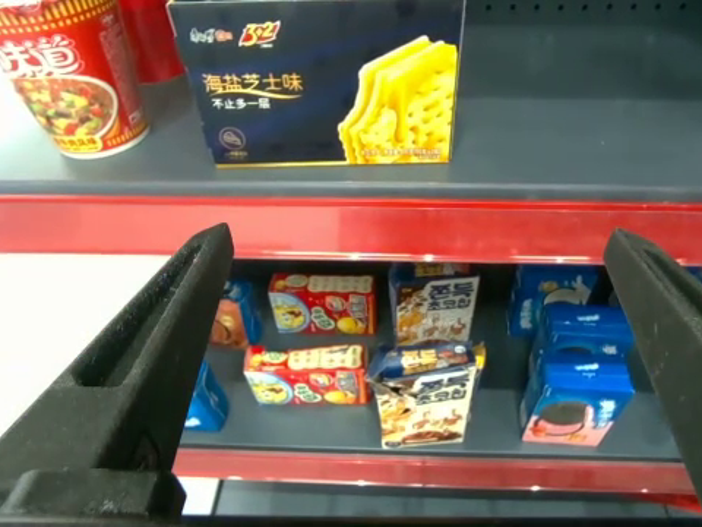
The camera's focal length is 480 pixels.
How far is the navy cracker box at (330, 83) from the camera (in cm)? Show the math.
Real size ≈ 15.7 cm
Endpoints: (190, 83), (455, 83)
Apparent size = 455 − 190 = 265 px
Distance from the camera = focal length × real size ÷ apparent size = 480 × 15.7 ÷ 265 = 28.4 cm
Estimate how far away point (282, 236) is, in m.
0.319
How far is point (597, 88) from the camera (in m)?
0.394
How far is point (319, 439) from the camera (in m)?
0.606
